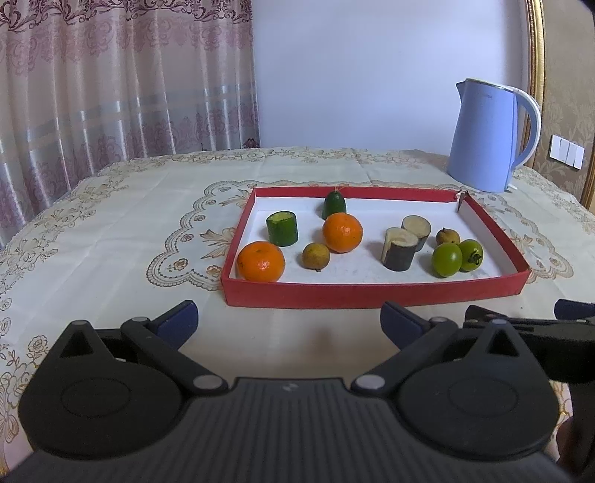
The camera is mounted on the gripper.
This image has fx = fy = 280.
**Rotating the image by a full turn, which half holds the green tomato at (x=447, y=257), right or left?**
right

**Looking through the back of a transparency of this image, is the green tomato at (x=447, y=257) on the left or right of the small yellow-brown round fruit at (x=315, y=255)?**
left

